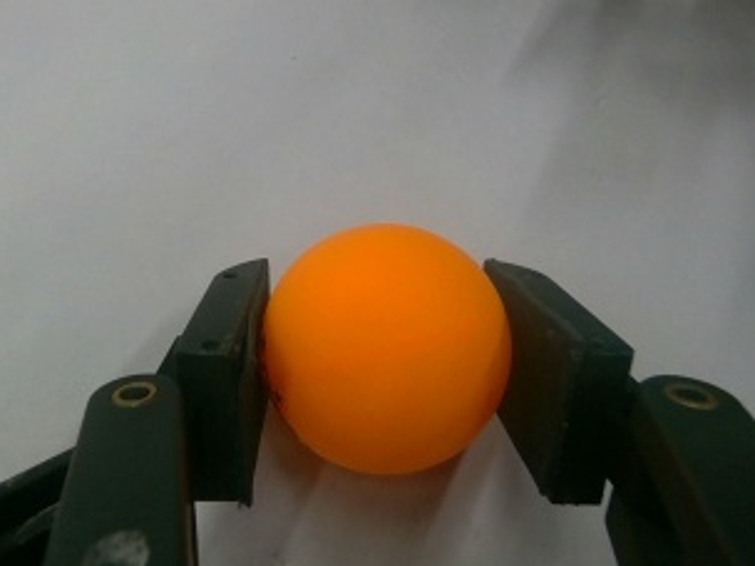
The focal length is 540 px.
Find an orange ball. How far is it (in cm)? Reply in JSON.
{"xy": [388, 328], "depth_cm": 6.4}
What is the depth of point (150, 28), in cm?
16.1
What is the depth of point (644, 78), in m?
0.157
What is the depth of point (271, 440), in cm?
10.0
